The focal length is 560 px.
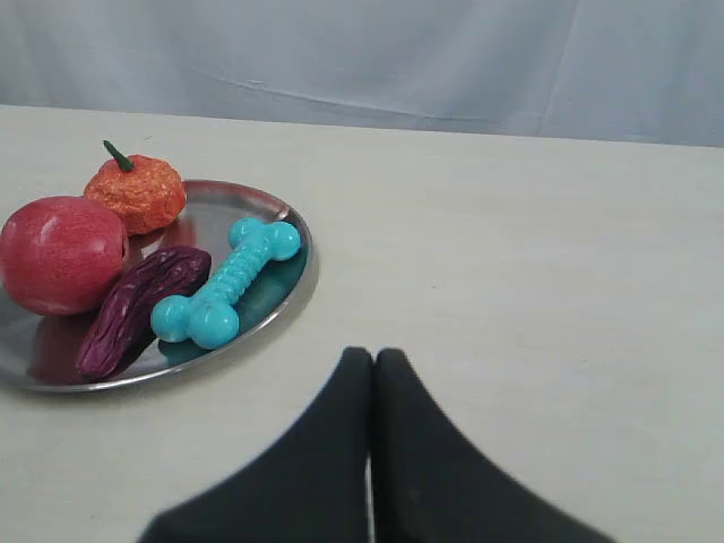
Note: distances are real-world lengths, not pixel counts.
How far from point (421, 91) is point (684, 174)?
1.740 feet

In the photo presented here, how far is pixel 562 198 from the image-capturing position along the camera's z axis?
0.534 m

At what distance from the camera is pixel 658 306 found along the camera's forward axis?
1.326 feet

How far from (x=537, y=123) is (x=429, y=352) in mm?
758

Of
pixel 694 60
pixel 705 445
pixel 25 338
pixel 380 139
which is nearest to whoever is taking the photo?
pixel 705 445

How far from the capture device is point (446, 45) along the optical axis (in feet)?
3.122

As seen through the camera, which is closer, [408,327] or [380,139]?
[408,327]

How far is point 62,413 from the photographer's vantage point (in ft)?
1.085

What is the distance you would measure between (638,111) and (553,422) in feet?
2.680

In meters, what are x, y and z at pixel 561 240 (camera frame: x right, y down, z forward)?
(0.170, -0.007, 0.474)

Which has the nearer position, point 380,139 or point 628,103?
point 380,139

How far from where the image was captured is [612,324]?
1.277 ft

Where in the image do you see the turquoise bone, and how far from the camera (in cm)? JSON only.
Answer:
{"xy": [224, 284], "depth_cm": 39.4}

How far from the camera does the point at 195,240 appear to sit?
18.66 inches

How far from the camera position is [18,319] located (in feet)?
1.282

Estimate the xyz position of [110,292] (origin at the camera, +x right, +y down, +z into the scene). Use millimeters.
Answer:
(-168, 29, 376)

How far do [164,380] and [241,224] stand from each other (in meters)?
0.149

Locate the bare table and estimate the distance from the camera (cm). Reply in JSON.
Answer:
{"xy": [543, 260], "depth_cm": 45.1}

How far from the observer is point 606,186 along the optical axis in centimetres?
55.2

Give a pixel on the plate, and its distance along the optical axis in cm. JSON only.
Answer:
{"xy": [292, 278], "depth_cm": 42.5}
